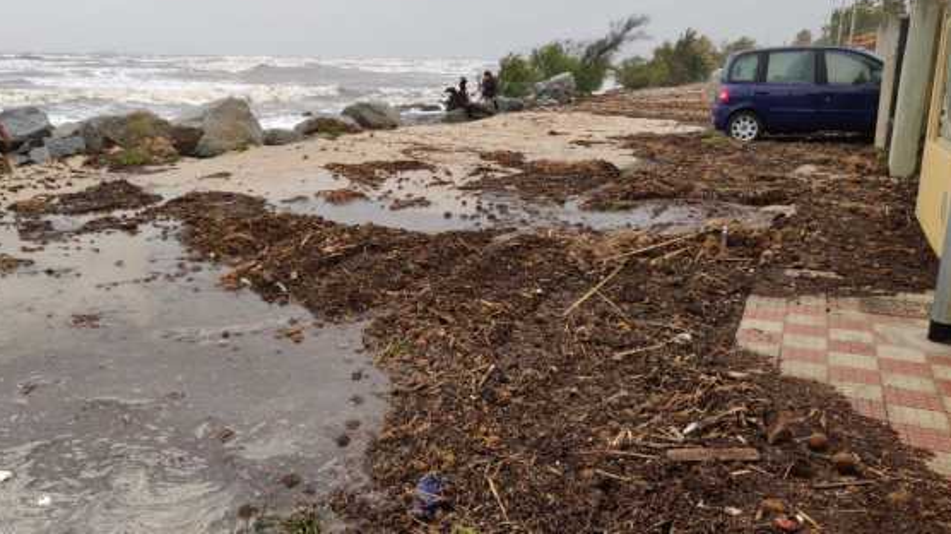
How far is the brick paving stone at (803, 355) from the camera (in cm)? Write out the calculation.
Edges: (780, 354), (825, 356)
True size ≈ 25.3 cm
Size in pixels = √((825 − 780)² + (356 − 354)²) = 45 px
Focal length ≈ 770 px
Depth = focal length × true size ÷ size in pixels = 770 × 25.3 ÷ 45 = 432.9 cm
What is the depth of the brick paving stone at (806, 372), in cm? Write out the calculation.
Edges: (780, 367), (827, 373)
True size ≈ 25.6 cm
Size in pixels = √((827 − 780)² + (373 − 367)²) = 47 px
Depth = focal length × true size ÷ size in pixels = 770 × 25.6 ÷ 47 = 419.4 cm
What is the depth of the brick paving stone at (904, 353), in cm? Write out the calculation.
Edges: (876, 349), (926, 356)
True size ≈ 28.9 cm
Size in pixels = √((926 − 876)² + (356 − 349)²) = 50 px
Depth = focal length × true size ÷ size in pixels = 770 × 28.9 ÷ 50 = 445.1 cm
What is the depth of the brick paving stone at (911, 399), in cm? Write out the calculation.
Edges: (886, 394), (943, 403)
True size ≈ 29.1 cm
Size in pixels = √((943 − 886)² + (403 − 394)²) = 58 px
Depth = focal length × true size ÷ size in pixels = 770 × 29.1 ÷ 58 = 386.3 cm
